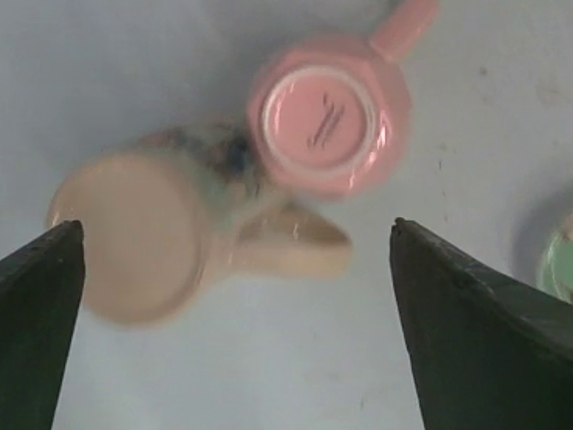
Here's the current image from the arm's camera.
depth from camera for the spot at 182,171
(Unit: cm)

24.5 centimeters

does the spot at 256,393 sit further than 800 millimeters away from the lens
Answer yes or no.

no

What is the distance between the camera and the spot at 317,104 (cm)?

25.0 centimeters

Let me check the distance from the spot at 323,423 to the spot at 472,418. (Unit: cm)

31.3 centimeters

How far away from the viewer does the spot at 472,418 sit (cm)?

10.2 centimeters

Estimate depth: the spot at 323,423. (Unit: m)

0.399 meters

